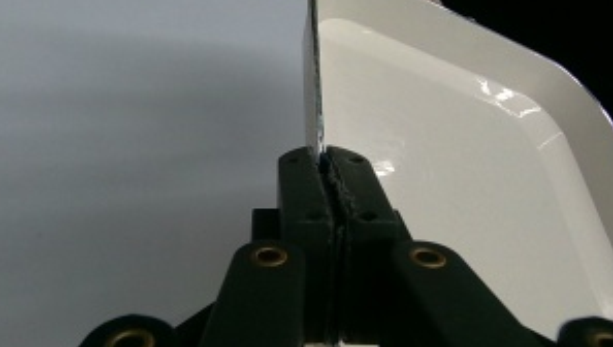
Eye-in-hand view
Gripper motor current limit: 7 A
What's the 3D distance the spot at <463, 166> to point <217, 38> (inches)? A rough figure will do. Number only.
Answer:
7
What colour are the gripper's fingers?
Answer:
The gripper's fingers are black.
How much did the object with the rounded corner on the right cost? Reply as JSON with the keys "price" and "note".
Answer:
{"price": null, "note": "The photo doesn't show what it cost, so I can't tell."}
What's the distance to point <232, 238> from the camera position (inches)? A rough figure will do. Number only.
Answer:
8
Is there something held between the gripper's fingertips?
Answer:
Yes, a thin edge.
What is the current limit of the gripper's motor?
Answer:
7 A
